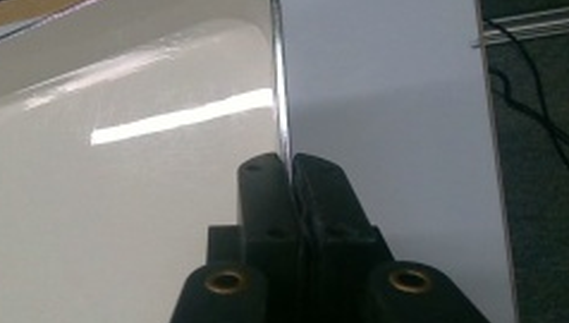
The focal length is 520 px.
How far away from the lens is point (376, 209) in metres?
0.19

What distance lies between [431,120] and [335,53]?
6.7cm

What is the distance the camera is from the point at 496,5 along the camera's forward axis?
127.5 centimetres

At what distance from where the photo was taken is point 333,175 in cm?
9.7

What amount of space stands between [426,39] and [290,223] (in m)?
0.18

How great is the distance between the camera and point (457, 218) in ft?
0.57

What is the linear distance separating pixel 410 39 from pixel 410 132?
0.192ft

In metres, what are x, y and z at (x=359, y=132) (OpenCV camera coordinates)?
(0.030, -0.012, 0.213)

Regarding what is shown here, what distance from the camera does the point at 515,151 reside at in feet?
3.31

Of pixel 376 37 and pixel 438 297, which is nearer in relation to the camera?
pixel 438 297

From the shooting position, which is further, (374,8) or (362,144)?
(374,8)

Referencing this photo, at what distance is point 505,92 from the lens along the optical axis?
1111mm

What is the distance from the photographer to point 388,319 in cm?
6.5

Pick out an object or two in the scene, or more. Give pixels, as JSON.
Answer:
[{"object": "white plate", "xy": [70, 238]}]

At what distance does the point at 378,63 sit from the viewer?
0.24m

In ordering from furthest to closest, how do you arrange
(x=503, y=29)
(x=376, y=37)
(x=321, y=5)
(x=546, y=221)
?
1. (x=503, y=29)
2. (x=546, y=221)
3. (x=321, y=5)
4. (x=376, y=37)

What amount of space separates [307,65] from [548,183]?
2.717 ft

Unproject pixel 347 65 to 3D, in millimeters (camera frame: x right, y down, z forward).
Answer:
(29, -44, 243)
